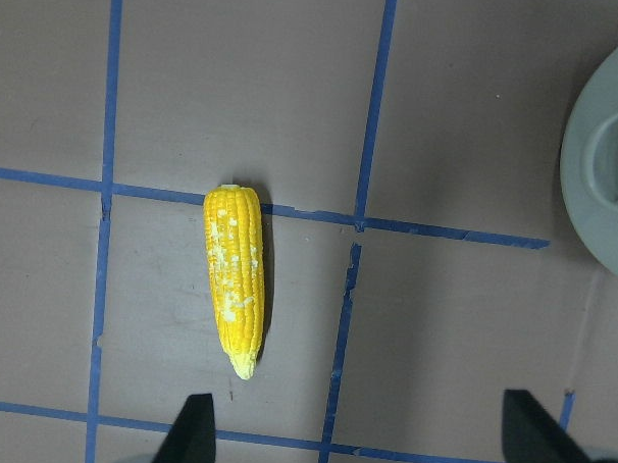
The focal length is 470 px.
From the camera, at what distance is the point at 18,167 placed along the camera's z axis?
44.0 cm

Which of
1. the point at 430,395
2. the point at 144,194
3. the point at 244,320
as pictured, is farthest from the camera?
the point at 430,395

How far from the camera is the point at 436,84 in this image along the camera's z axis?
42.2 centimetres

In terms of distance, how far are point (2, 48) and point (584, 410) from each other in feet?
2.140

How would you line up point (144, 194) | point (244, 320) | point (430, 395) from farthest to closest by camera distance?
point (430, 395) → point (144, 194) → point (244, 320)

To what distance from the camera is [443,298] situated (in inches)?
17.93

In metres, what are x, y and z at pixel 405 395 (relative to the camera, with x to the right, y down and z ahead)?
(0.097, 0.165, 0.473)

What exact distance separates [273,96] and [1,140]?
0.252 metres

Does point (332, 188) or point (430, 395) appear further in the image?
point (430, 395)

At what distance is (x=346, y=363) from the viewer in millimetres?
468

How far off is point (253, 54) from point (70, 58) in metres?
0.162

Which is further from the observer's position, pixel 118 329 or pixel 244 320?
pixel 118 329

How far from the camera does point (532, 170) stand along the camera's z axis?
17.06 inches

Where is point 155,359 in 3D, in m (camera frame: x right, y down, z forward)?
(-0.152, 0.127, 0.471)

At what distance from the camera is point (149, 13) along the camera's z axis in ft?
1.365

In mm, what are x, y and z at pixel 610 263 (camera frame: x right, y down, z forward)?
(265, 28, 410)

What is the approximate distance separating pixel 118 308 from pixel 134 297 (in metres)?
0.019

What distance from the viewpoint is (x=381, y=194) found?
0.439 meters

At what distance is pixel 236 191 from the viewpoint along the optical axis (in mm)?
401

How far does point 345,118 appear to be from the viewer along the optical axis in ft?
1.405

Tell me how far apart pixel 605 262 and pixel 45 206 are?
512 mm

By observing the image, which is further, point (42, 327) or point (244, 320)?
point (42, 327)

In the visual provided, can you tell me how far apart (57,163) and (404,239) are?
0.329 m
